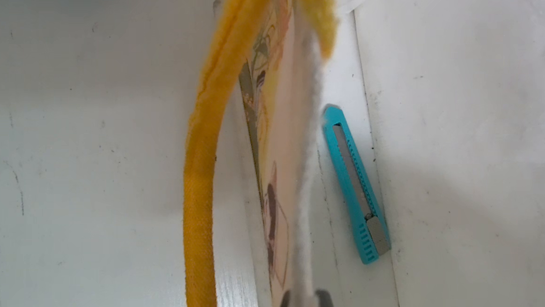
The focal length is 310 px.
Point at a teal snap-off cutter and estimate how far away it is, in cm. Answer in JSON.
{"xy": [369, 225], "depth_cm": 30.2}
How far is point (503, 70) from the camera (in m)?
0.213
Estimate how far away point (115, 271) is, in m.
0.243
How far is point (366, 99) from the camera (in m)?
0.310
